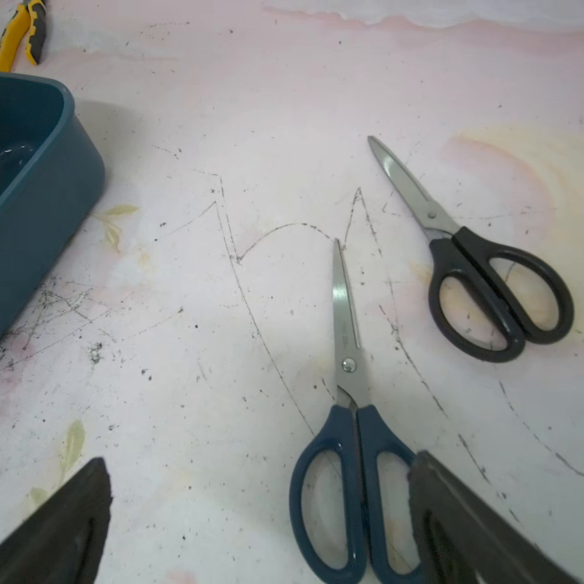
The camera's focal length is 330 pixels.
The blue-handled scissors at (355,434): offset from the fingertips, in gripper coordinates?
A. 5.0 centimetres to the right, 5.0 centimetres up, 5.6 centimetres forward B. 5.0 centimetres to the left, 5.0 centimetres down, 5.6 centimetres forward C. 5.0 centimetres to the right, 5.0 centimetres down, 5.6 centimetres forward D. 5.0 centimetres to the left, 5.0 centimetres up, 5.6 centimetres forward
C
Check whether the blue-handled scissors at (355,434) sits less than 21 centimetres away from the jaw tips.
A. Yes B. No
A
